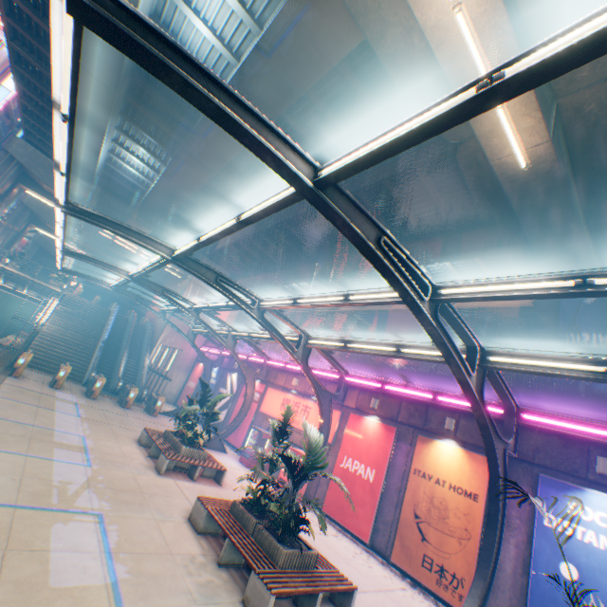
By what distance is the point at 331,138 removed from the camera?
569 inches

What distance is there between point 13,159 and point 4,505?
29.6 meters

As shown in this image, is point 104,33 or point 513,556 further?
point 513,556

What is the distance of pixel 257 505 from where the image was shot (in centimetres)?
828

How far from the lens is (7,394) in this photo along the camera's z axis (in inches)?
518

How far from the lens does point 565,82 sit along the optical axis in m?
8.00

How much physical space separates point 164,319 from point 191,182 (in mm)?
10377

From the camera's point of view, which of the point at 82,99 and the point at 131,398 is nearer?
the point at 82,99

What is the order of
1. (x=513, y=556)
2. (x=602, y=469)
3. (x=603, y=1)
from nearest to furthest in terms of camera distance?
(x=603, y=1), (x=602, y=469), (x=513, y=556)

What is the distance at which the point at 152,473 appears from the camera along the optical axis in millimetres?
10680

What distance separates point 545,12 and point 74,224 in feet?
141

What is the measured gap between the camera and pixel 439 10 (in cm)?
655

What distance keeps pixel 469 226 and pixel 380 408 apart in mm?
9458

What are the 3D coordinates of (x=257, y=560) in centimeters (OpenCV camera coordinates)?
(-98, 548, 648)

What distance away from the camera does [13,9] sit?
1426 cm

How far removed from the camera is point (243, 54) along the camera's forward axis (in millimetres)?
12070

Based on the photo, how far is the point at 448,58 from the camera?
285 inches

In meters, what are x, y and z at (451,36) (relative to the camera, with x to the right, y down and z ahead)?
(3.36, -6.04, 6.86)

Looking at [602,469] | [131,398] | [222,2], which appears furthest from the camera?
[131,398]

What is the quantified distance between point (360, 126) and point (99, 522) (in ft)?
51.8

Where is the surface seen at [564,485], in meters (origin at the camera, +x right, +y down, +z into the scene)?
(7.30, 5.08, 8.48)

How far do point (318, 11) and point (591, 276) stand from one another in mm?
9624

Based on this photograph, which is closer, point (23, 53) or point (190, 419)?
point (190, 419)
